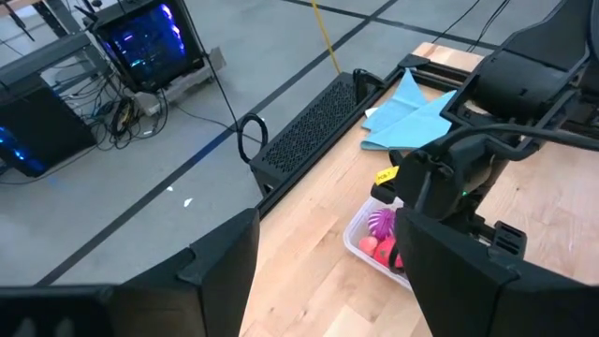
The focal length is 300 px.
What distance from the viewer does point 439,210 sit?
0.26 meters

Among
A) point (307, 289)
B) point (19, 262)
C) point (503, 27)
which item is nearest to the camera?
point (307, 289)

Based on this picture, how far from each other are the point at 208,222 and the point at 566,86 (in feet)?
5.28

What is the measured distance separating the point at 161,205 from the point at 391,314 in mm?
1632

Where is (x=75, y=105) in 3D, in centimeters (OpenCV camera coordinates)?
(-180.5, -52.5, 238.7)

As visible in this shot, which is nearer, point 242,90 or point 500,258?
point 500,258

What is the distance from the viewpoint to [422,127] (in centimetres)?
62.5

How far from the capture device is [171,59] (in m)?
2.28

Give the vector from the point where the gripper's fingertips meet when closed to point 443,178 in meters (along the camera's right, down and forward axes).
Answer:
(0.107, -0.013, 0.140)

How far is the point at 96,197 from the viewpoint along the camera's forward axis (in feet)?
6.19

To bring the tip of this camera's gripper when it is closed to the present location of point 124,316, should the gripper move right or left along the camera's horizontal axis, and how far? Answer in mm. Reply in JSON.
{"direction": "left", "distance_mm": 32}

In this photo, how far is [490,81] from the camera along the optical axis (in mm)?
262

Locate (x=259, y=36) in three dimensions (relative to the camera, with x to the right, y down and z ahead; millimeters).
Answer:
(-394, -1251, 2813)

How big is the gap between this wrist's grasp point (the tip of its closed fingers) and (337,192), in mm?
477

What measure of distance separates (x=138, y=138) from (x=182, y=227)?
93.9cm

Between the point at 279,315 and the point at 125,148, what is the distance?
6.941 feet

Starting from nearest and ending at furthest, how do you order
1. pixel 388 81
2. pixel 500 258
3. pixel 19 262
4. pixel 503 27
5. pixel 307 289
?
pixel 500 258 → pixel 307 289 → pixel 388 81 → pixel 19 262 → pixel 503 27

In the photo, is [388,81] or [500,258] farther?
[388,81]

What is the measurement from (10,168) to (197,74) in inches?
59.26

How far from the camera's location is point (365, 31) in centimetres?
261.9

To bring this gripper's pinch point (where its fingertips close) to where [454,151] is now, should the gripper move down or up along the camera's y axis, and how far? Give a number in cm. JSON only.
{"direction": "up", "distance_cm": 3.5}

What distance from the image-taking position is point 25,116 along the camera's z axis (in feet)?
6.24

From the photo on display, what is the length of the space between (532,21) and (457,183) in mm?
2927

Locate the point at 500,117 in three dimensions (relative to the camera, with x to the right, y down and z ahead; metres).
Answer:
(0.177, -0.048, 0.268)

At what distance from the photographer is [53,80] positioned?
2.50 m

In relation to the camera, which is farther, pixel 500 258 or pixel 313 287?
pixel 313 287

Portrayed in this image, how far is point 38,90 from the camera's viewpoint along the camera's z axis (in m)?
1.88
